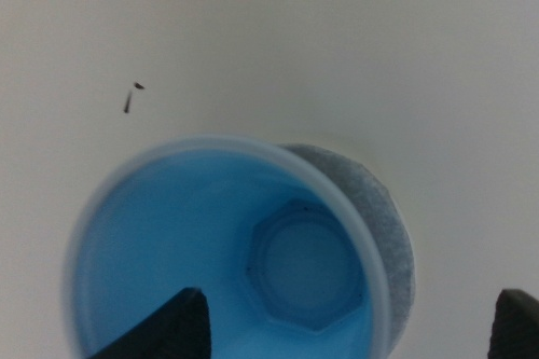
### Do we move right or left to line up with the empty cup located at [227, 271]? Use a full sentence.
In the photo, the empty cup located at [227, 271] is found to the left of the gripper.

